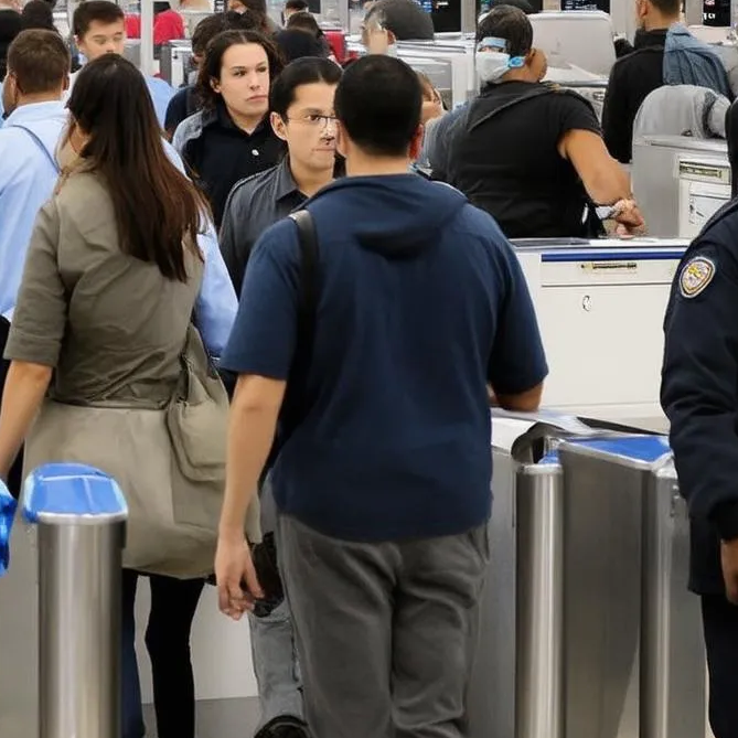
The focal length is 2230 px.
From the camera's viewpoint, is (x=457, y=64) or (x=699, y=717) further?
(x=457, y=64)

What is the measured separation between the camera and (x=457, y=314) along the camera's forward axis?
11.3 ft

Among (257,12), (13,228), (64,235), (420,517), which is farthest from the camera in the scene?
(257,12)

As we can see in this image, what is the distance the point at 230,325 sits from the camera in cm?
448

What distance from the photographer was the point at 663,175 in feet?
26.9

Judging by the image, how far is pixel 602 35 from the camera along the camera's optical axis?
16.1 meters

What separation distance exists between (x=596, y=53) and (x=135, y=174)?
12.3 meters

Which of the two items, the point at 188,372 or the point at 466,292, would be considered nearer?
the point at 466,292

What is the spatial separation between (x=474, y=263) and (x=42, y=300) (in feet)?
3.41

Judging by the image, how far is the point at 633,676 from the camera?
3.51 m

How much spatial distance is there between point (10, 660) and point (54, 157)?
117 centimetres

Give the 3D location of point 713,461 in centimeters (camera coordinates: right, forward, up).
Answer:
(49, 318, -13)

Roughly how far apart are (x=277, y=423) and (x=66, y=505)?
2.37ft

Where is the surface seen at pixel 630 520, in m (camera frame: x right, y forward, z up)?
(0.41, 3.48, -0.24)

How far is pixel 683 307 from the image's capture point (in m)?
3.31

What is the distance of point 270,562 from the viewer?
12.7ft

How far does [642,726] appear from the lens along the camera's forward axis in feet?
11.3

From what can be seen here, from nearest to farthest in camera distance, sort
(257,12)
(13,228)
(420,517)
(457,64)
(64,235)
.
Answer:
1. (420,517)
2. (64,235)
3. (13,228)
4. (257,12)
5. (457,64)

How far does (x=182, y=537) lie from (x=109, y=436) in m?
0.24

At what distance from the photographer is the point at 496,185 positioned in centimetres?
637

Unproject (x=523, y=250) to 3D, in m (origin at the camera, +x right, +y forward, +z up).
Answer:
(0.37, 5.41, 0.29)

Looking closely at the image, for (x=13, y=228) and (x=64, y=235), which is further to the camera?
(x=13, y=228)

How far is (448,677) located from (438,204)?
74 centimetres
